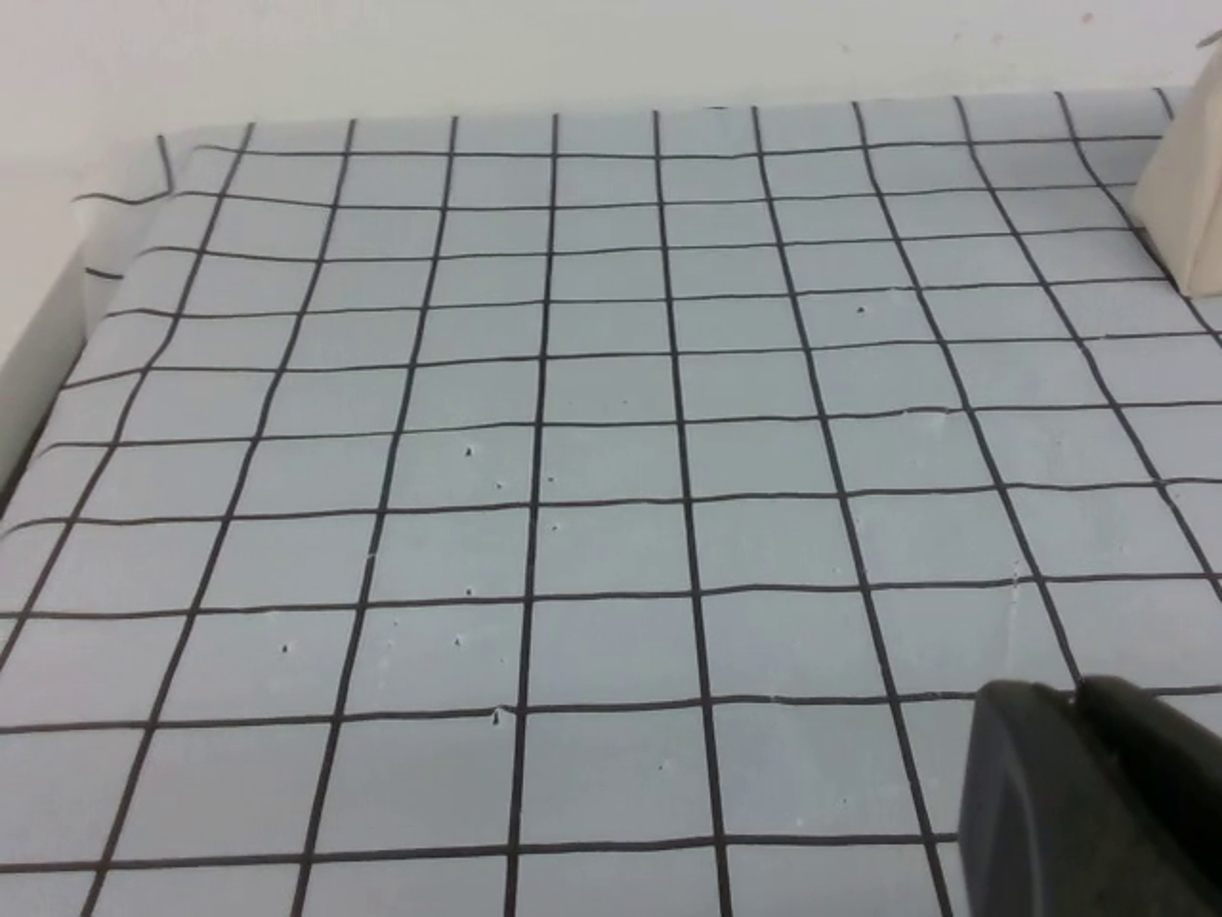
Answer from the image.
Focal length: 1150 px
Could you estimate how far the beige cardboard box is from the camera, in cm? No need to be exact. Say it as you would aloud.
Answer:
Forty-four centimetres.
